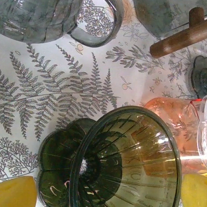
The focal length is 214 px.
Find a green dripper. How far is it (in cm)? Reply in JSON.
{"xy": [124, 173], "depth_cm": 20.6}
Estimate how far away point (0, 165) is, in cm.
17.4
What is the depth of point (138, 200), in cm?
18.5
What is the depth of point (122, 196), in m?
0.19
